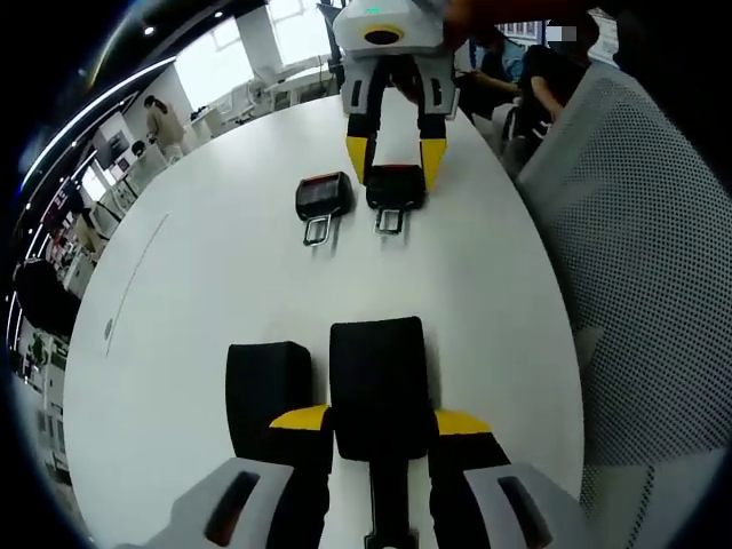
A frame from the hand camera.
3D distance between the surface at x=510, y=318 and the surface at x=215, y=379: 9.0 in
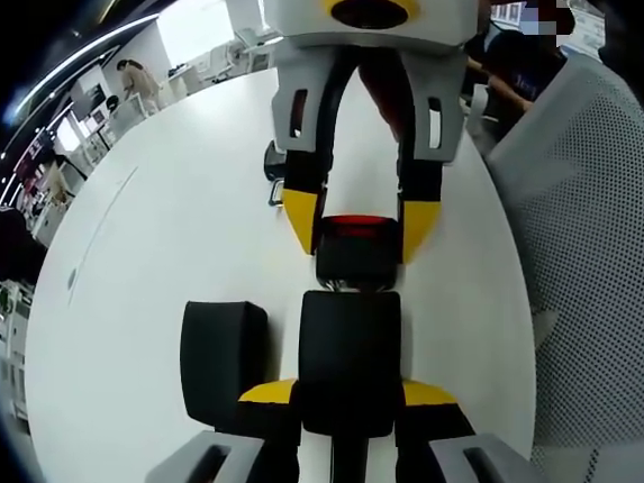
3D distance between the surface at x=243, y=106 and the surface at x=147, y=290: 13.7 in
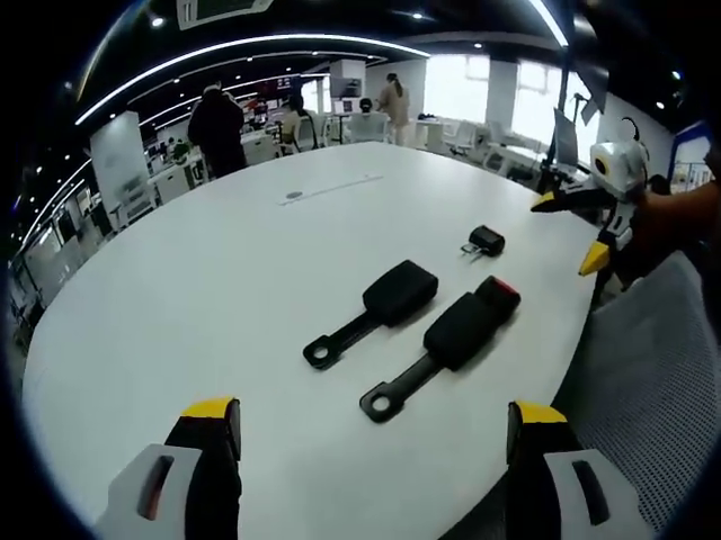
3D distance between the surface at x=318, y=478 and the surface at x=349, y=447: 1.5 in
